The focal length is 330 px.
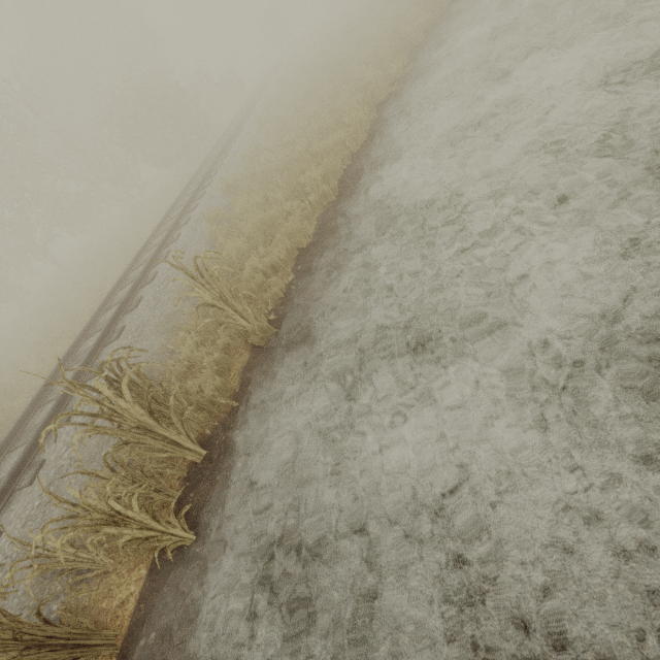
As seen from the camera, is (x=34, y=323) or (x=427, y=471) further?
(x=34, y=323)

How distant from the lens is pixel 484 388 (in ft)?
9.86

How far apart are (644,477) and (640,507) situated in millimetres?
191

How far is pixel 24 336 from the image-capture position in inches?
693

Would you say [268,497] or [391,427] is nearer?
[391,427]

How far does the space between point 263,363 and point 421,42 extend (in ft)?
41.2

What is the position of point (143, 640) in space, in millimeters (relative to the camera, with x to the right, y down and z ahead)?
(-1803, 3012, 3197)

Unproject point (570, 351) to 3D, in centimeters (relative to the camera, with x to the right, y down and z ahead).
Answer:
(205, 18, 281)

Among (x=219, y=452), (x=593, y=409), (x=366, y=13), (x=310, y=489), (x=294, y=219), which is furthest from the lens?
(x=366, y=13)

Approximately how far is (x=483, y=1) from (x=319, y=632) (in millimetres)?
15451

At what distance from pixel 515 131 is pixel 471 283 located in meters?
3.15

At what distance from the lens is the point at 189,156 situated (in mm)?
22250

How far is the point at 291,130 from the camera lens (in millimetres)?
11531

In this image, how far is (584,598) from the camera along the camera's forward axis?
1.94 meters

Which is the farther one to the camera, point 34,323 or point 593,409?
point 34,323

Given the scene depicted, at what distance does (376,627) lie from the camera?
2365mm

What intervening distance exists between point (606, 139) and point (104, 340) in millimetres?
9229

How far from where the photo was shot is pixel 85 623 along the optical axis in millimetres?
3096

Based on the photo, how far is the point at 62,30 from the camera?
2866cm

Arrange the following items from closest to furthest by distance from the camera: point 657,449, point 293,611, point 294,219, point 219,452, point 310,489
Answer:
point 657,449 < point 293,611 < point 310,489 < point 219,452 < point 294,219

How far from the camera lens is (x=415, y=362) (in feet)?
11.7

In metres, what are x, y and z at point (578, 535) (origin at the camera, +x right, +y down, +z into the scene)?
(1.59, 1.32, 2.11)

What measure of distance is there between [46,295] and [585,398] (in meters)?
31.3
